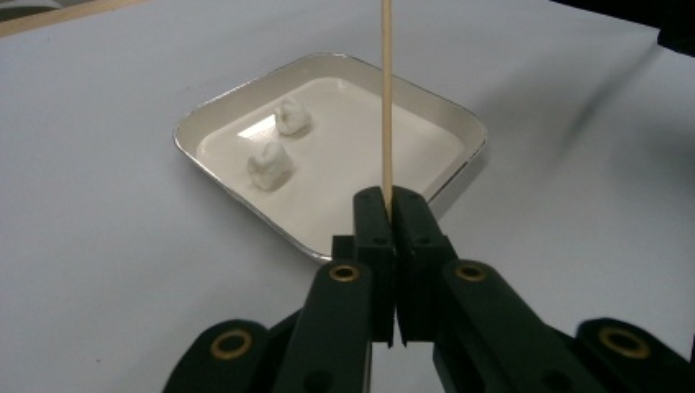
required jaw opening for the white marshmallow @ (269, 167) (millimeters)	23
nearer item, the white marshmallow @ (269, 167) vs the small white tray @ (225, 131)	white marshmallow
